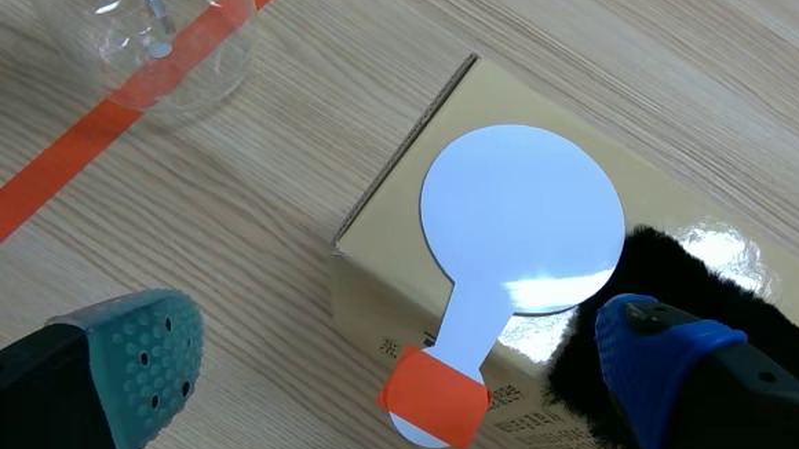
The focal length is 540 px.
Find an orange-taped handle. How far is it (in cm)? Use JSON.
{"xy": [434, 404], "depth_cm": 15.9}
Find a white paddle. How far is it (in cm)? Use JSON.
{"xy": [517, 221], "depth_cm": 18.1}
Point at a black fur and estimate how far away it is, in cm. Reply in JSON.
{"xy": [744, 296], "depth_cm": 18.0}
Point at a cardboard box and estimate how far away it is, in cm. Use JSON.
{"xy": [648, 200], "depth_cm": 19.4}
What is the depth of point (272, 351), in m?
0.26
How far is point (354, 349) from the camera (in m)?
0.26
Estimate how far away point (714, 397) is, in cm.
8.6
